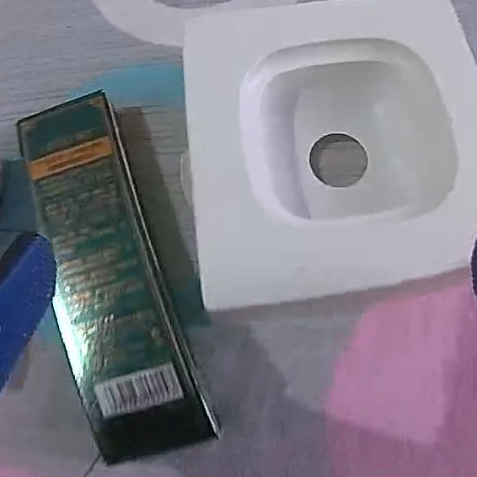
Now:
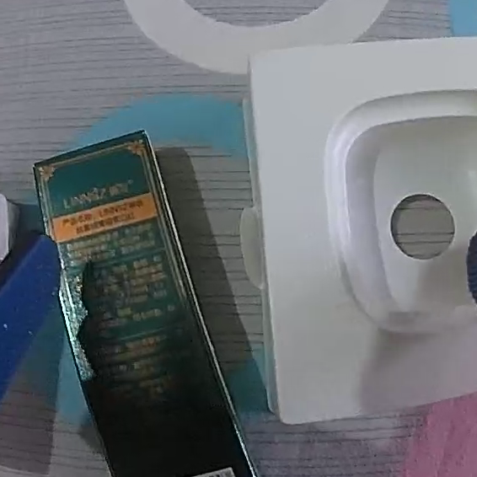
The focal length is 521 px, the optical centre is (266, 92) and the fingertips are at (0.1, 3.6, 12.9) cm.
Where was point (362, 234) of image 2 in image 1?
[280, 166]
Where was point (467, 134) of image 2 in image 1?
[373, 78]
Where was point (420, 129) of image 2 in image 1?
[328, 74]
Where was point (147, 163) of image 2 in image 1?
[105, 113]
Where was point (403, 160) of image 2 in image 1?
[320, 103]
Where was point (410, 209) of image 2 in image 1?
[329, 147]
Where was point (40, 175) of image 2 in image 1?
[22, 129]
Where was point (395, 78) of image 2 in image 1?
[301, 32]
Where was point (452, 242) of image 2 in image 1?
[364, 174]
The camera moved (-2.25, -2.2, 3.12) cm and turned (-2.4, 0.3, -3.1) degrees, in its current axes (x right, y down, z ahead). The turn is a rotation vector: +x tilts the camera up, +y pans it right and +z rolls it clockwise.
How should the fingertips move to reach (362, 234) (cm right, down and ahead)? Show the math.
Match in image 1: (280, 166)
Lens distortion: small
Corrected for the turn = (280, 166) rotated by (2.4, -0.3, 3.1) degrees = (274, 144)
Parallax in y = 144 − 234 = -90 px
Pixels from centre = 144 − 92 = 52 px
Depth = (focal length × move down − pixels from centre × move ahead) / parallax = (521 × (-2.2) − 52 × 3.12) / (-90) = (-1146.2 − 162.24) / (-90) = -1308.44 / (-90) = 14.5 cm
Right of the camera ≈ 2.8 cm
Down from the camera ≈ 4.1 cm
From the fingertips = (right, down, depth) − fingertips = (2.8, 4.1, 14.5) − (0.1, 3.6, 12.9) = (2.7, 0.5, 1.6) cm
If I closed now, would that point be between the fingertips? maybe
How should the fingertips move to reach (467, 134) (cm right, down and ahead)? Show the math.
Match in image 1: (373, 78)
Lens distortion: too large to triangulate
Estimated depth ≈ 14.0 cm
Right of the camera ≈ 5.7 cm
Down from the camera ≈ 1.2 cm
From the fingertips = (right, down, depth) − fingertips = (5.7, 1.2, 14.0) − (0.1, 3.6, 12.9) = (5.6, -2.4, 1.1) cm
If I closed now, would that point be between the fingertips? no
